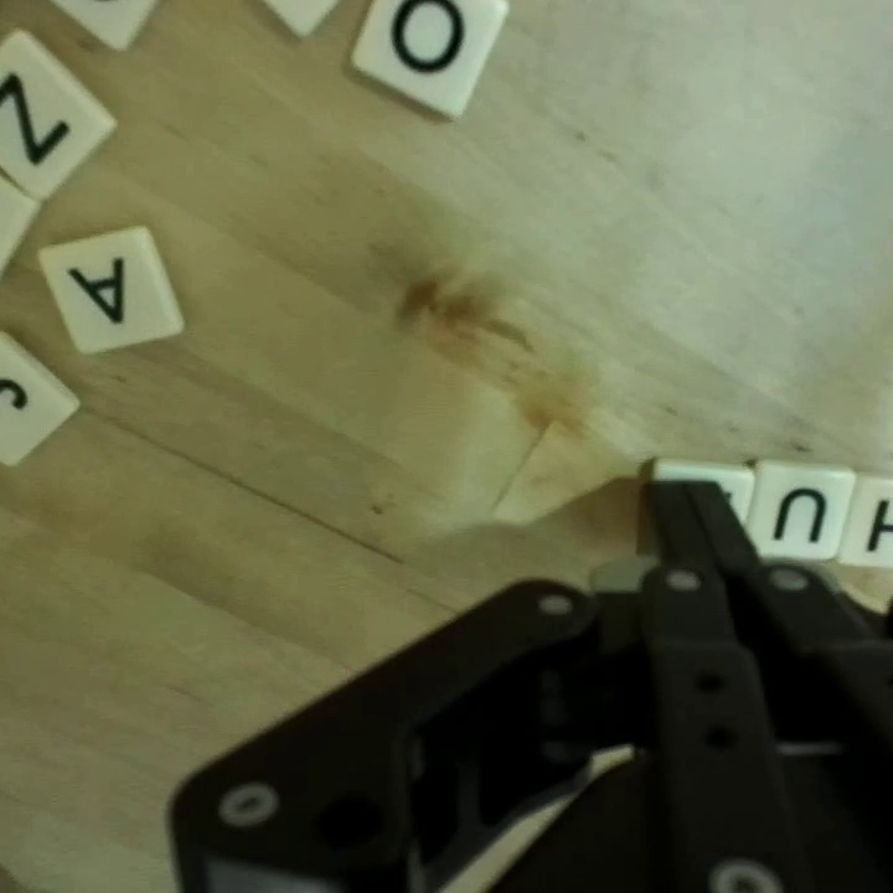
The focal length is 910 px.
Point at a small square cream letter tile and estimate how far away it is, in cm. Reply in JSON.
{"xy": [738, 481], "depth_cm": 16.9}
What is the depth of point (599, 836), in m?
0.084
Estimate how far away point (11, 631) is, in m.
0.186
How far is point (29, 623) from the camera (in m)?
0.185
